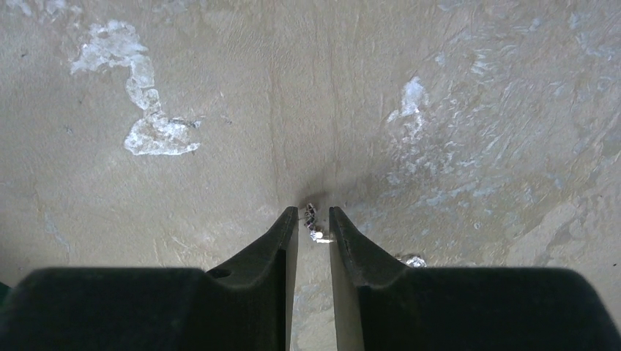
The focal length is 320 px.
Q1. Tell me how far into the scene the beige table at column 220, row 88 sits, measured from the camera. [mm] Digits only.
A1. 134

Q2. What's the camera depth reading for the spot at column 187, row 50 in mm? Digits only.
A2. 128

Q3. the camera and the spot at column 400, row 56 less than 53 mm apart?
A3. no

Q4. Give me the range from the camera to the spot at column 276, row 164. [mm] Digits only.
A4. 148

Q5. How far away does the spot at column 583, row 216 sit from the point where this was shot in mm? Digits only.
A5. 161

